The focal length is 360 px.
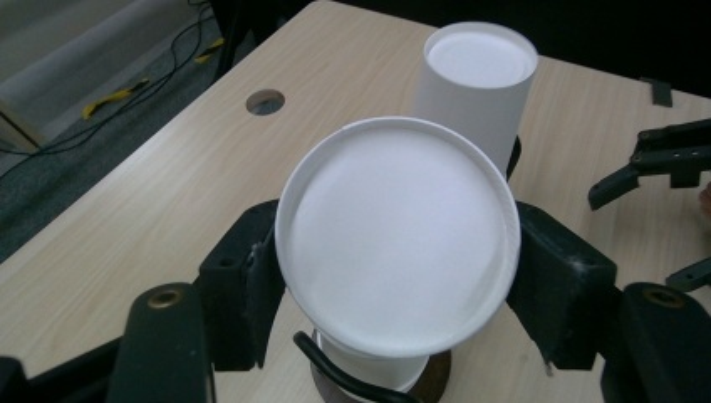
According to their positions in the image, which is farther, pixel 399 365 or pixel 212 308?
pixel 399 365

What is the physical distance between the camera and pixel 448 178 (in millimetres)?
86

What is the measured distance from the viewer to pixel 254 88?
474 millimetres

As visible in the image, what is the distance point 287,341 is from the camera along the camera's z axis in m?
0.292

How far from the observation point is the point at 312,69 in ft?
1.614

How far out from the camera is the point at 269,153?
407 mm

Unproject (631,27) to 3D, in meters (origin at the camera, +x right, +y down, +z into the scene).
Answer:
(0.417, -0.260, 0.541)

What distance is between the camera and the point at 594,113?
0.427 metres

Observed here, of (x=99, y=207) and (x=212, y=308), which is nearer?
(x=212, y=308)

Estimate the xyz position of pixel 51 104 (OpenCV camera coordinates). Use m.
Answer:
(-1.175, -0.372, 1.395)

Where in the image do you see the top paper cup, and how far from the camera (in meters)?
[396, 244], 0.083 meters

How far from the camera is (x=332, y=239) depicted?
0.275ft

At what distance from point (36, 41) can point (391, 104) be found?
4.664 ft

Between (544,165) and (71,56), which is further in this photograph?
(71,56)

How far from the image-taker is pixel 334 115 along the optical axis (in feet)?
1.441

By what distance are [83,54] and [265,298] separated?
1826mm

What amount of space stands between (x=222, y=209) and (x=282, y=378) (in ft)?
0.575

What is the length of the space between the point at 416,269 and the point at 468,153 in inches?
1.19
